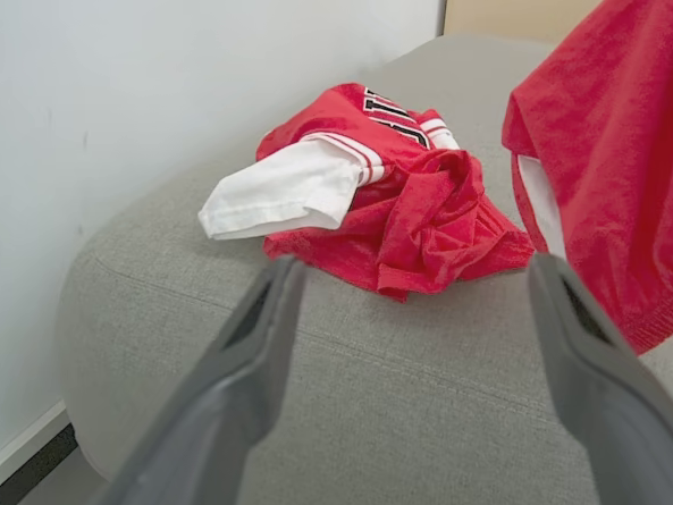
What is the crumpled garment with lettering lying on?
It is lying on the grey upholstered surface.
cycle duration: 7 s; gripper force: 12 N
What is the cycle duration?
7 s
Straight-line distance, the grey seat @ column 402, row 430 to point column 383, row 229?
14.3 centimetres.
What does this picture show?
A gripper's two grey fingers point toward a crumpled red and white garment on a grey upholstered surface, with more red fabric at the right.
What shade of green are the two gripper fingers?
They aren't green; they're grey.
